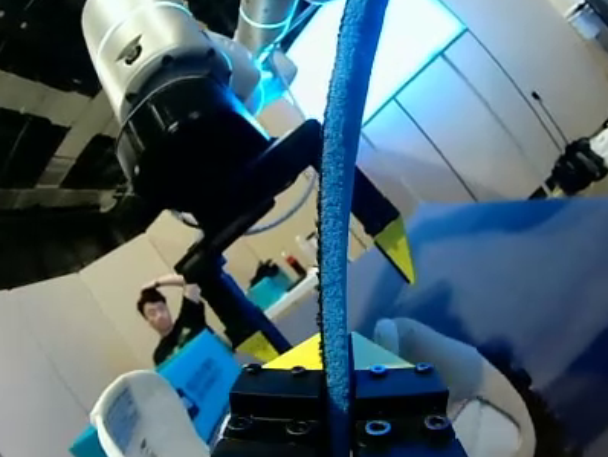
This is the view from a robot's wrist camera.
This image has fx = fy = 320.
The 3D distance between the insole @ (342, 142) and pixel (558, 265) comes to 11 inches.
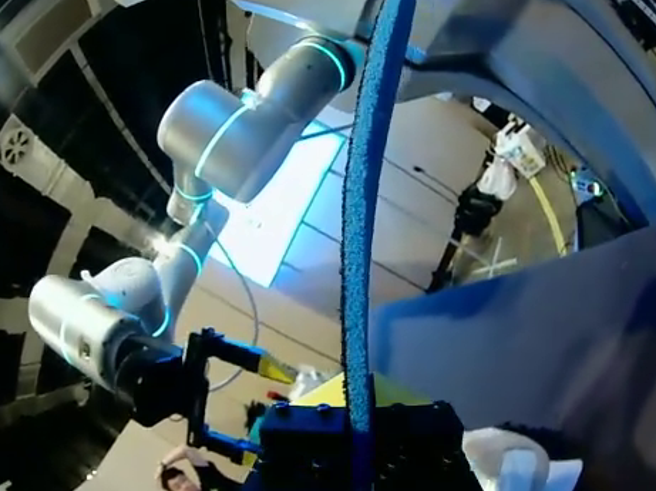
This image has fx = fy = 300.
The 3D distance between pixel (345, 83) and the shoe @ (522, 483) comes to 23 inches.
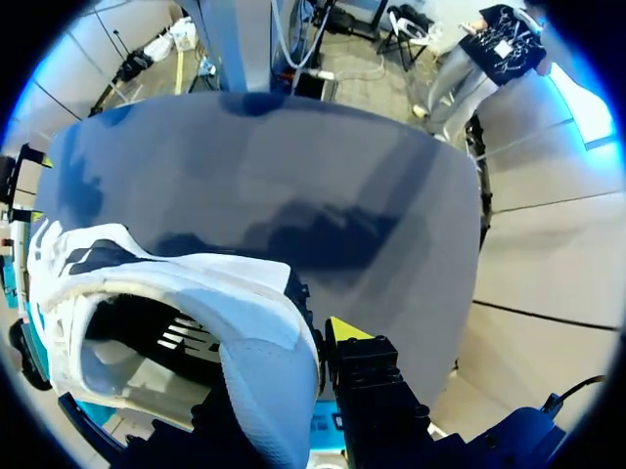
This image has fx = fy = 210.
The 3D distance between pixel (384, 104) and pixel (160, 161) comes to 61 inches.
